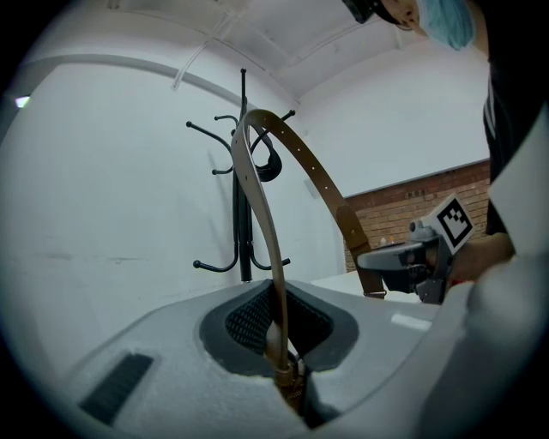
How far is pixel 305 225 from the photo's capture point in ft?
3.556

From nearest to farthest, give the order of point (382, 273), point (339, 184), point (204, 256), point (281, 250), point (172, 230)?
point (382, 273)
point (172, 230)
point (204, 256)
point (281, 250)
point (339, 184)

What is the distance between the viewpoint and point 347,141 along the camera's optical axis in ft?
3.461

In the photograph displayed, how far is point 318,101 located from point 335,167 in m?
0.986

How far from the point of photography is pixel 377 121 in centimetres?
84.9

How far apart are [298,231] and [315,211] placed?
1.195 ft

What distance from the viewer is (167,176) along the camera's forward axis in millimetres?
437

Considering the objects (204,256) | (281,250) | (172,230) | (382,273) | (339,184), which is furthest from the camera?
(339,184)

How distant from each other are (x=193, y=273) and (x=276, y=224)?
552mm

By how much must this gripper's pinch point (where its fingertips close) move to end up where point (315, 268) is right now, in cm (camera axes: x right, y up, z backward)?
(35.5, -39.6, -97.6)

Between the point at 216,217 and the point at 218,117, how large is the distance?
0.468 meters

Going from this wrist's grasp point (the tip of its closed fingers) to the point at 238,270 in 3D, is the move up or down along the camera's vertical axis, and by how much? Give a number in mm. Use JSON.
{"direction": "down", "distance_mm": 207}

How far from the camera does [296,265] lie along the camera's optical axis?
0.915m

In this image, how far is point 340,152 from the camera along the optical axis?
1.106m

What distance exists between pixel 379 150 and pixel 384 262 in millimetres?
1242

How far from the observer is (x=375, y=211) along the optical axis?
101.2cm

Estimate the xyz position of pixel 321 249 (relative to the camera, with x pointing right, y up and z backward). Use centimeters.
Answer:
(45.6, -29.9, -120.9)

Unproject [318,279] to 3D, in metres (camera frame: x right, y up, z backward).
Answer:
(0.407, -0.561, -1.100)

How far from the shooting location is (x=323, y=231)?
1.194 meters

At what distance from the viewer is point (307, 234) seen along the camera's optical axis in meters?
1.085

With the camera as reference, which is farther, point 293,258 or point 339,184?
point 339,184

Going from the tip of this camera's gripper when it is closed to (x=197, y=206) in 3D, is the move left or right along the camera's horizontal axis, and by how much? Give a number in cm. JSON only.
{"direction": "left", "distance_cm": 34.7}

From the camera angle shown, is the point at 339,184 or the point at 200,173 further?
the point at 339,184

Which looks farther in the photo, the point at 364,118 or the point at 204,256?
the point at 364,118

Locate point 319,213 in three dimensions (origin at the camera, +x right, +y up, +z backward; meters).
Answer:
(0.443, 0.055, -1.238)

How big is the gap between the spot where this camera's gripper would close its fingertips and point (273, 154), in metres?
0.460

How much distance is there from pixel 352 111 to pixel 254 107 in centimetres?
102.6
